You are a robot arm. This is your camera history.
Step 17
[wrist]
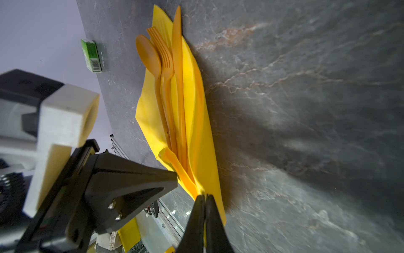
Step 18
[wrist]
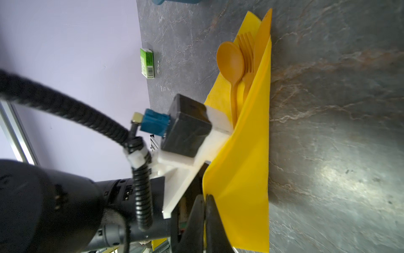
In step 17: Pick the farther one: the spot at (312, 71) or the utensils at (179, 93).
The utensils at (179, 93), it's more distant.
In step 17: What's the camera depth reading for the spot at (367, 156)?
67 mm, roughly.
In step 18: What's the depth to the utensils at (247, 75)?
Depth: 156 mm.
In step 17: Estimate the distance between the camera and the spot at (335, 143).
Close to 74 mm.
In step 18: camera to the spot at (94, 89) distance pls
I'd estimate 505 mm.
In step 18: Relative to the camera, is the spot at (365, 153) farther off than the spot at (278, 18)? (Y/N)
N
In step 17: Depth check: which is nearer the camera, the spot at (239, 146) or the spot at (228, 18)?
The spot at (228, 18) is nearer.
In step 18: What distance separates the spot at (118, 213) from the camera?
Approximately 126 mm.
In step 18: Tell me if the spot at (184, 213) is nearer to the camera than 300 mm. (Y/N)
Y
